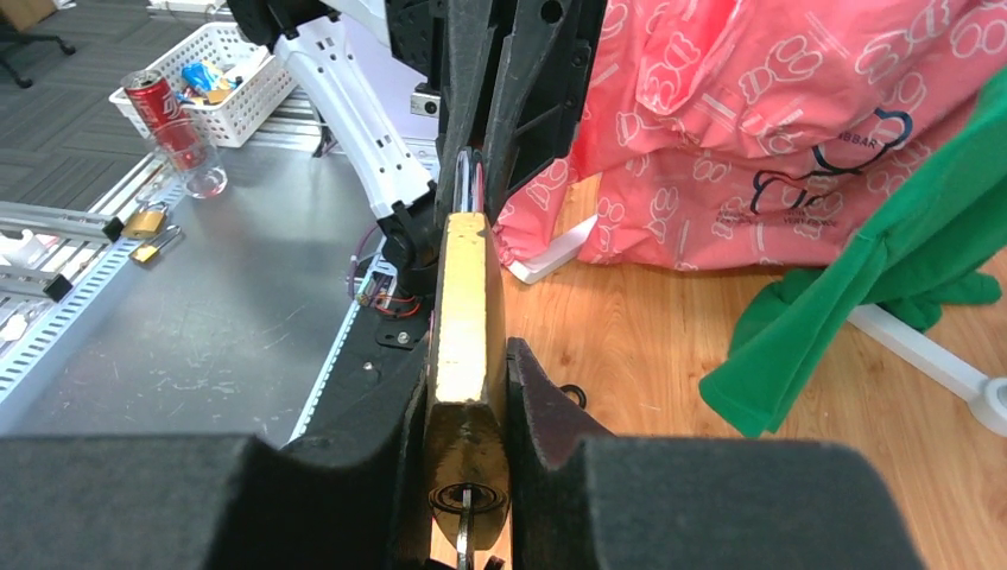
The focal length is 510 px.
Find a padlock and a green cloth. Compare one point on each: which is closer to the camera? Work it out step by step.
Padlock: pixel (152, 246), depth ≈ 69.9 cm
Green cloth: pixel (938, 249), depth ≈ 44.3 cm
Compare the depths: 44.3 < 69.9
Answer: green cloth
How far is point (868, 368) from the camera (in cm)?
57.1
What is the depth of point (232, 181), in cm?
80.5
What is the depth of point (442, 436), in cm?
9.0
